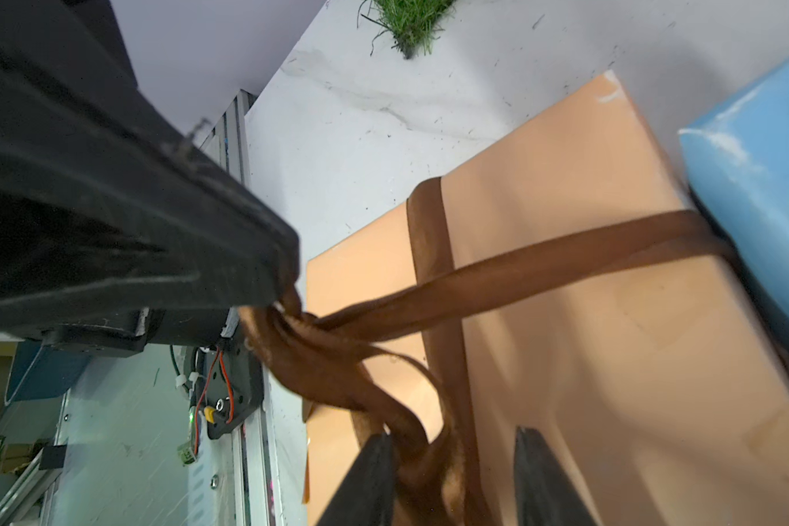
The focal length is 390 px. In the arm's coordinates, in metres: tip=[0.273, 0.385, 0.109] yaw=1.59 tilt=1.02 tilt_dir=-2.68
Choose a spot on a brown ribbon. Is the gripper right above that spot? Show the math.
Brown ribbon: pixel (314, 351)
Going straight down, the gripper lands at: (498, 446)
Offset right in the image ≈ -0.016 m
Offset up in the image ≈ 0.020 m
Image right, in the arm's axes = (cos(yaw), sin(yaw)) = (cos(1.59), sin(1.59)) = (-0.019, 1.000)
Image up, in the arm's axes = (-sin(yaw), cos(yaw)) = (-1.000, -0.019)
Move = offset right · image right + offset up · image up = -0.016 · (-0.019, 1.000) + 0.020 · (-1.000, -0.019) = (-0.020, -0.016) m
Goal = tip + move = (0.273, 0.385) + (-0.020, -0.016) = (0.253, 0.369) m
Length of the move = √((-0.020)² + (-0.016)²) = 0.026 m
Lined up (within 0.02 m)? 0.026 ≥ 0.02, so no
